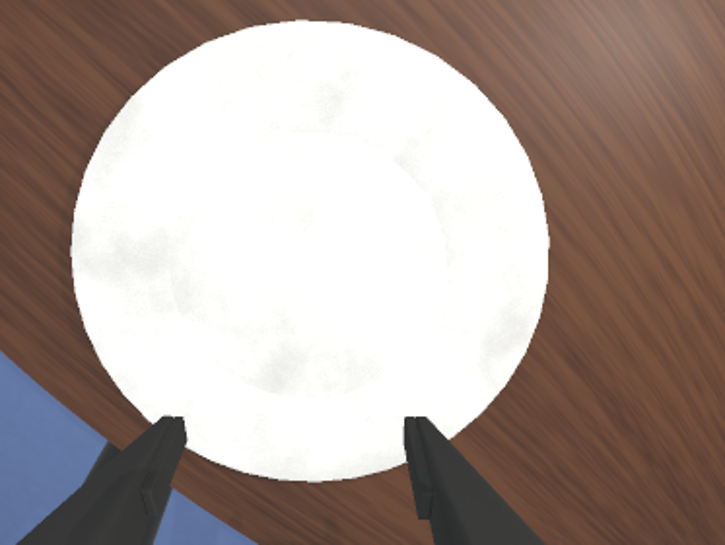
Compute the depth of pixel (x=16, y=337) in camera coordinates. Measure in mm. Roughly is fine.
~278 mm.
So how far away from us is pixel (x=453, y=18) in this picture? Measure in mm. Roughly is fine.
~243 mm.
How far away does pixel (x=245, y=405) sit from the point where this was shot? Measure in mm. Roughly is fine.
~292 mm.
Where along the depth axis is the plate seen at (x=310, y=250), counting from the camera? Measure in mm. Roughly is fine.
~271 mm.
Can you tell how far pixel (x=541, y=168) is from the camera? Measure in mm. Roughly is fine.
~269 mm.
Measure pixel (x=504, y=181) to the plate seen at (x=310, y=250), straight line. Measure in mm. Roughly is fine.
~106 mm.
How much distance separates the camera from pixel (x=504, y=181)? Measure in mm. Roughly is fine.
~257 mm.
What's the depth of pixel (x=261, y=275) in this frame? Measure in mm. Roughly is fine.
~273 mm.
